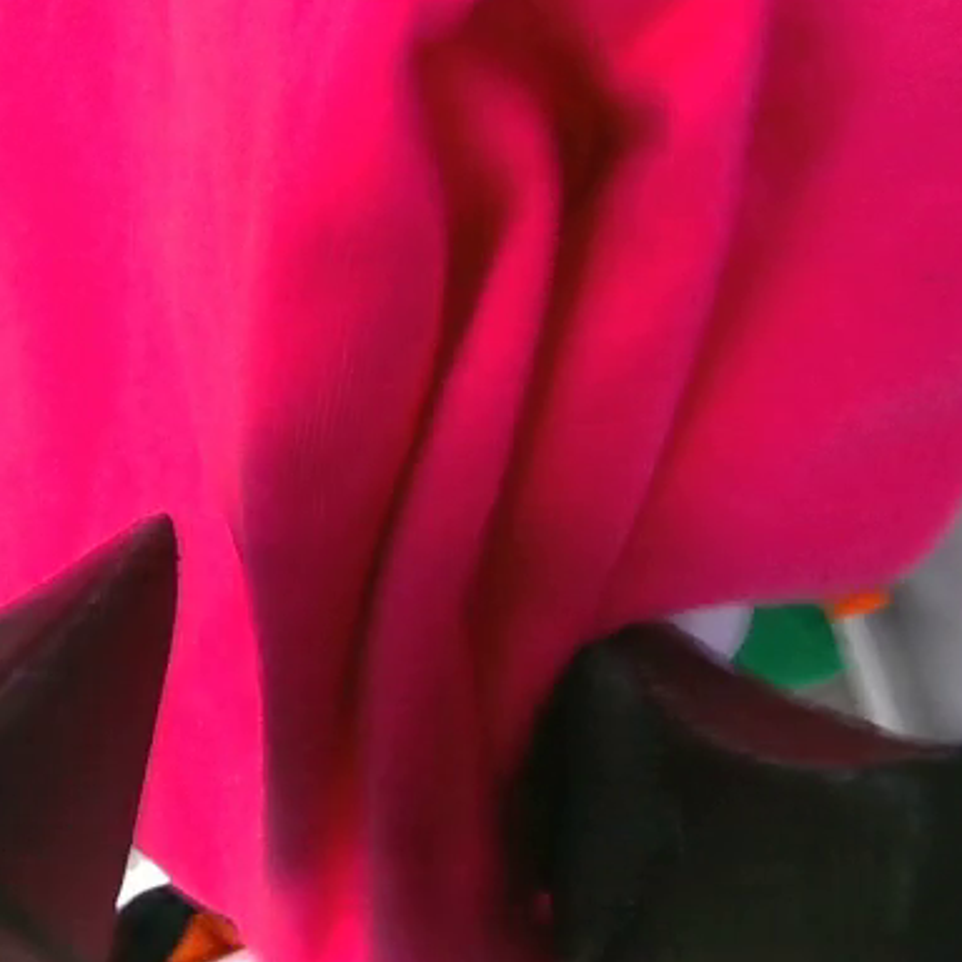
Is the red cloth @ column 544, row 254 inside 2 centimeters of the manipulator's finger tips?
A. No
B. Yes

A

